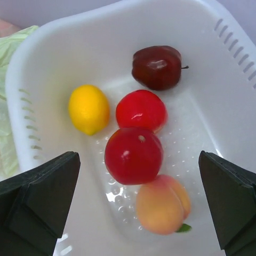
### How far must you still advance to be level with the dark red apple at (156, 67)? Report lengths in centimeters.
about 20.3 centimeters

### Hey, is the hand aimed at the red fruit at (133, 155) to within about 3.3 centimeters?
no

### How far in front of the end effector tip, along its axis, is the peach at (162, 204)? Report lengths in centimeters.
about 1.8 centimeters

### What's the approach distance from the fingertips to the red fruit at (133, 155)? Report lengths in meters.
about 0.044 meters

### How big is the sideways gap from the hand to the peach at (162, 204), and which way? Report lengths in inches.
1.3 inches to the right

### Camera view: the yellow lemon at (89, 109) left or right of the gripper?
left

